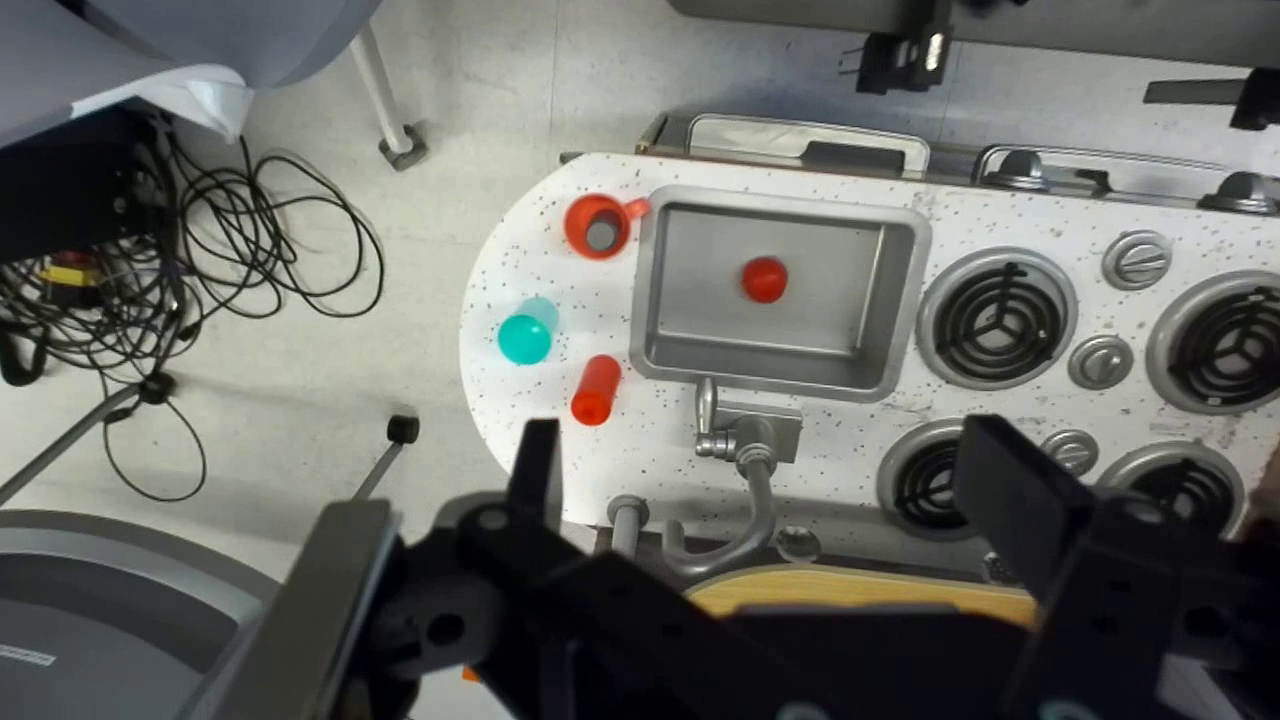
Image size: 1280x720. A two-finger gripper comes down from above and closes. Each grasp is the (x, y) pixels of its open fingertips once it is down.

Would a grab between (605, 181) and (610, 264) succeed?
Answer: Yes

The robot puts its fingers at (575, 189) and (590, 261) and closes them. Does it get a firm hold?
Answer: Yes

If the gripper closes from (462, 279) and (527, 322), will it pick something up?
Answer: No

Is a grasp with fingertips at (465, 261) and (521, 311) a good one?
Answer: No

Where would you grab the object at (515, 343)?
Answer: [[498, 310], [563, 350]]

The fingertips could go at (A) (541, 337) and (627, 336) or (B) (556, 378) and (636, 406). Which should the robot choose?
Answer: B

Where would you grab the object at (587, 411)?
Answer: [[568, 399], [623, 389]]

